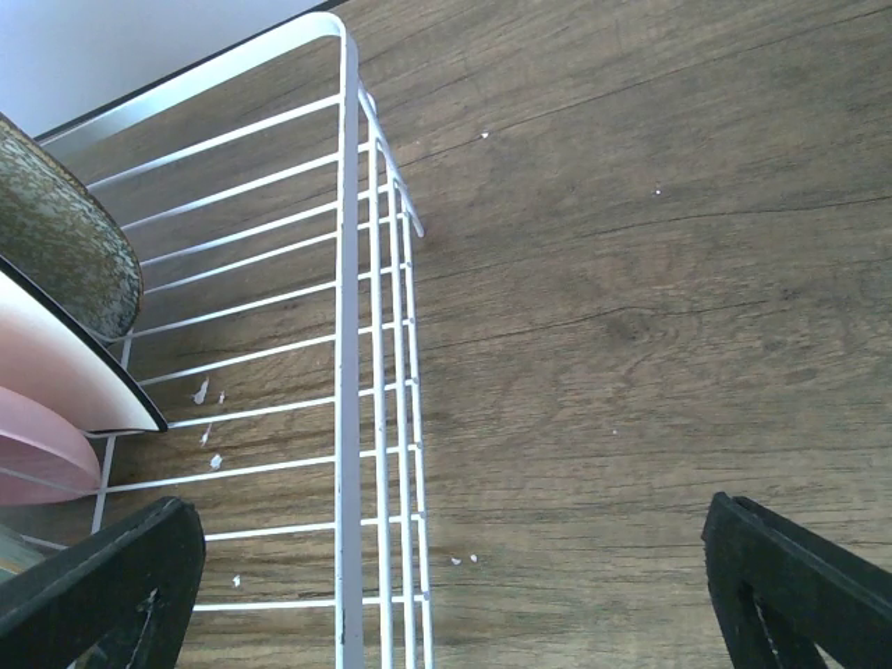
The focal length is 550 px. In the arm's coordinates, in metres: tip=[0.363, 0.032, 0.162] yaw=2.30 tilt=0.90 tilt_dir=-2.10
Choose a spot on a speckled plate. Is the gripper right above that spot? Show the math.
Speckled plate: pixel (60, 237)
Going straight down, the gripper lands at: (579, 552)
Error right in the picture ≈ -0.211 m
Error up in the picture ≈ 0.133 m
Picture right, in the arm's axes = (cos(yaw), sin(yaw)) = (cos(2.30), sin(2.30)) = (-0.666, 0.746)
Picture up, in the arm's axes = (-sin(yaw), cos(yaw)) = (-0.746, -0.666)
Move = error right × picture right + error up × picture up = -0.211 × (-0.666, 0.746) + 0.133 × (-0.746, -0.666) = (0.041, -0.246) m
Goal = tip + move = (0.363, 0.032) + (0.041, -0.246) = (0.404, -0.214) m
Length of the move = √(0.041² + (-0.246)²) = 0.249 m
Lined up (within 0.02 m)? 0.249 ≥ 0.02, so no
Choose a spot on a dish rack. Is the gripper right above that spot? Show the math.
Dish rack: pixel (354, 105)
Going straight down, the gripper lands at: (579, 552)
Error right in the picture ≈ -0.049 m
Error up in the picture ≈ 0.147 m
Picture right, in the arm's axes = (cos(yaw), sin(yaw)) = (cos(2.30), sin(2.30)) = (-0.666, 0.746)
Picture up, in the arm's axes = (-sin(yaw), cos(yaw)) = (-0.746, -0.666)
Move = error right × picture right + error up × picture up = -0.049 × (-0.666, 0.746) + 0.147 × (-0.746, -0.666) = (-0.077, -0.134) m
Goal = tip + move = (0.363, 0.032) + (-0.077, -0.134) = (0.286, -0.102) m
Length of the move = √((-0.077)² + (-0.134)²) = 0.155 m
Lined up (within 0.02 m)? 0.155 ≥ 0.02, so no
